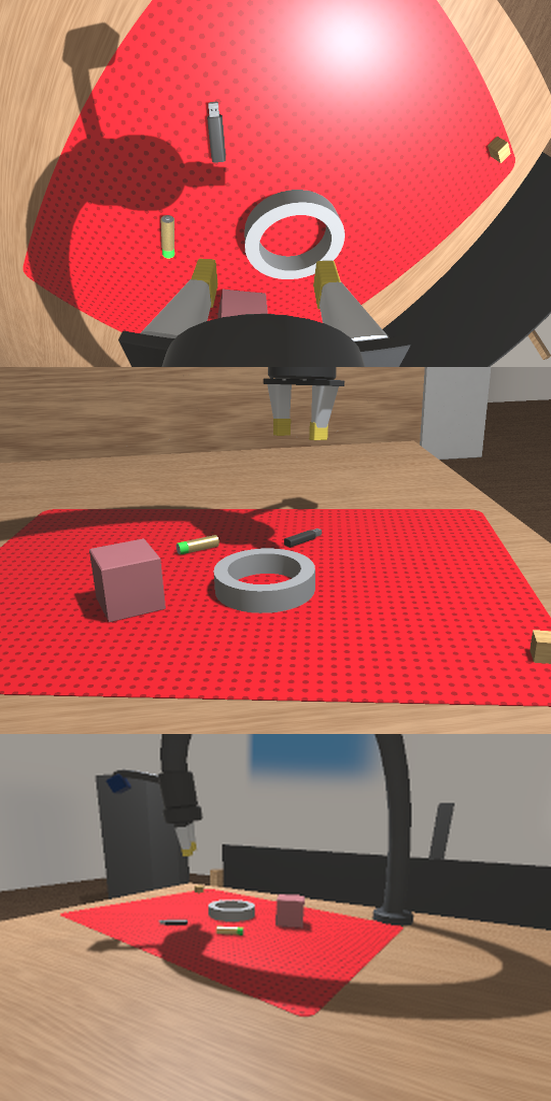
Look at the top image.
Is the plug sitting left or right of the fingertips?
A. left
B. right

A

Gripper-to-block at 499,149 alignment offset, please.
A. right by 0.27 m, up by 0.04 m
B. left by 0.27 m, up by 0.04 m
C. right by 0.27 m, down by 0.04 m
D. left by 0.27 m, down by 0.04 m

A

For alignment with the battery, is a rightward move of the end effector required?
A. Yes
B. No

B

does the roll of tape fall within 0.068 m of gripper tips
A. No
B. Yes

A

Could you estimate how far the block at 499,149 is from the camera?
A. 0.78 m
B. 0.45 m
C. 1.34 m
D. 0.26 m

D

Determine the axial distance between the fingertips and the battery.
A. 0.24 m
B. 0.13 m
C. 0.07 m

B

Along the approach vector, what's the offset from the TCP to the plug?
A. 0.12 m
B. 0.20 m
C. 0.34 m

A

